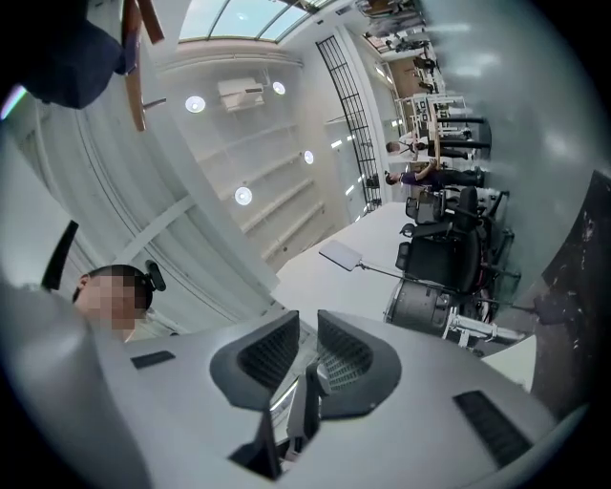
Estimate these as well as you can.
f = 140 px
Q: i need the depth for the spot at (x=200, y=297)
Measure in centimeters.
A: Roughly 149.9cm from the viewpoint.
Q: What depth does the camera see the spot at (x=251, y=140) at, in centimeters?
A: It's about 456.4cm away.
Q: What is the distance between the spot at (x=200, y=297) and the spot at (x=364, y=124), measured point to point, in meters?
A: Close to 7.275m.
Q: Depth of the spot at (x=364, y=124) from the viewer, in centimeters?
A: The camera is 463.8cm from the spot at (x=364, y=124).
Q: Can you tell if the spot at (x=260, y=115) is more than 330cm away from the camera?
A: Yes.
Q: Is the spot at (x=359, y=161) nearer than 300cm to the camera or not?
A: No.
